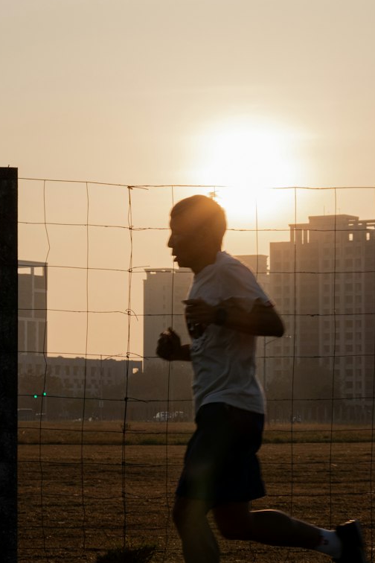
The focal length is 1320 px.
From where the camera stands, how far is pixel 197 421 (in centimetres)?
564

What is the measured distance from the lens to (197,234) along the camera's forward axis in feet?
19.1

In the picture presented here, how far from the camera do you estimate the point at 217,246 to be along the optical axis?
5.86 meters

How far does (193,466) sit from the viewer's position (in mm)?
5599

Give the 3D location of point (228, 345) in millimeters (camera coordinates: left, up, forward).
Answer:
(-174, -276, 5667)

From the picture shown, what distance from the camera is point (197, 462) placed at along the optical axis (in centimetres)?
559

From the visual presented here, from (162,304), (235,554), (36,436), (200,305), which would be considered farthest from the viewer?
(36,436)

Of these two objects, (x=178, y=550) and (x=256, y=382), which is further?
(x=178, y=550)

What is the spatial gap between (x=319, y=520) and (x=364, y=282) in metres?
3.42

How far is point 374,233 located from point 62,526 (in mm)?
5496

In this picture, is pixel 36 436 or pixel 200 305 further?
pixel 36 436

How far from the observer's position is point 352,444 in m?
55.1

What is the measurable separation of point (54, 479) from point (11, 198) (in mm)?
18562

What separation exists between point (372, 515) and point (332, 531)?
9074 mm

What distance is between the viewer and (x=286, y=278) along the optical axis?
19.5 metres

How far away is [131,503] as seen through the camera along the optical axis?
61.2ft

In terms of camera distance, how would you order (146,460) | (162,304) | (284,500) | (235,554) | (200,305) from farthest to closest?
(146,460)
(284,500)
(162,304)
(235,554)
(200,305)

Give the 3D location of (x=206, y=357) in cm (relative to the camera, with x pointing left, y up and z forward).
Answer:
(-8, -33, 570)

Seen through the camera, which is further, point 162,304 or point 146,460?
point 146,460

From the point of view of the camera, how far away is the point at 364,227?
9068 mm

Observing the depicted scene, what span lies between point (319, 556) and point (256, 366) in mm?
5213

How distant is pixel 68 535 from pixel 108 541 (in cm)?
93

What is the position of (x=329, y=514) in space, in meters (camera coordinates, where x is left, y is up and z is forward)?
(-1.76, -2.90, 16.30)
